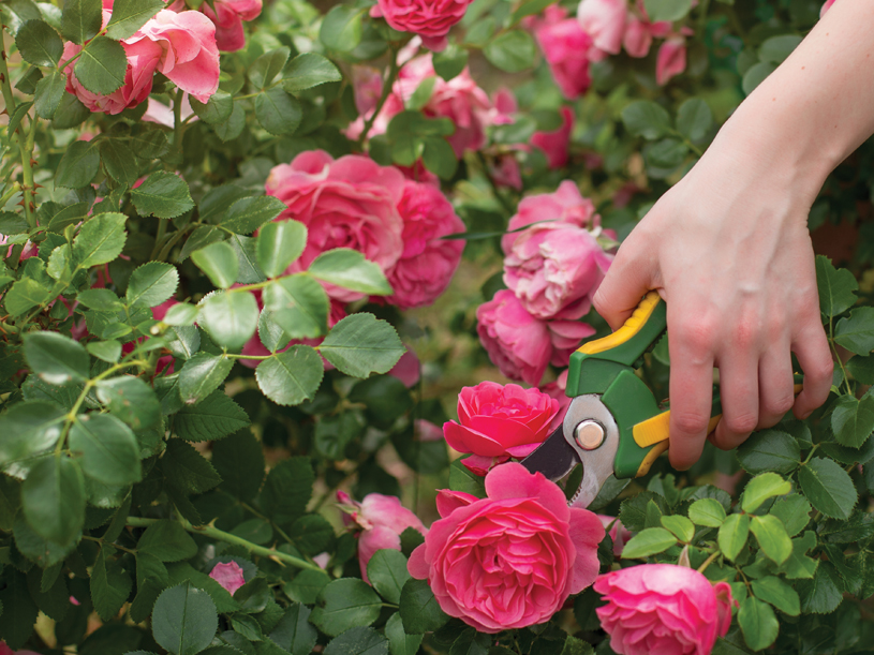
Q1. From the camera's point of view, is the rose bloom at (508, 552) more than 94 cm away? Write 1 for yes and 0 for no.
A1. 0

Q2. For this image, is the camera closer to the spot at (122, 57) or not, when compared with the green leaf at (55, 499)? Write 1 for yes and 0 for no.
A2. 0

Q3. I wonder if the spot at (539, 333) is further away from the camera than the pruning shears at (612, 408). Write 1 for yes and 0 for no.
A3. 1

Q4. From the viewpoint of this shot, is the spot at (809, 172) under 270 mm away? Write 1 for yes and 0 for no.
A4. 0

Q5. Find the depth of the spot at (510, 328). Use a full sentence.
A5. The distance between the lens and the spot at (510, 328) is 54.9 cm.

